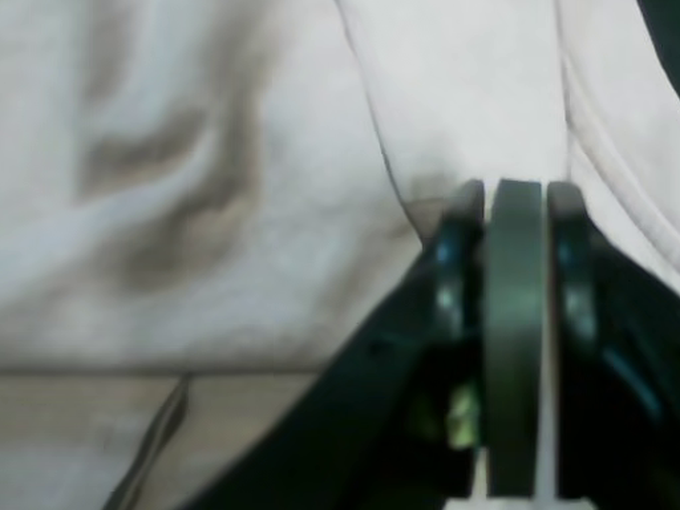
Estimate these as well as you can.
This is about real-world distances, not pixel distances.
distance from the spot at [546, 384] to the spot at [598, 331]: 11 millimetres
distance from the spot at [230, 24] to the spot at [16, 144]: 65 millimetres
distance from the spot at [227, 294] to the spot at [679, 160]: 124 millimetres
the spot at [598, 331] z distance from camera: 85 millimetres
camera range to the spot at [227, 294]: 204 millimetres
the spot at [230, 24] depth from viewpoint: 206 millimetres
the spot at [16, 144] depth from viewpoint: 220 millimetres
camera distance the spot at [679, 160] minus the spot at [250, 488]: 111 millimetres
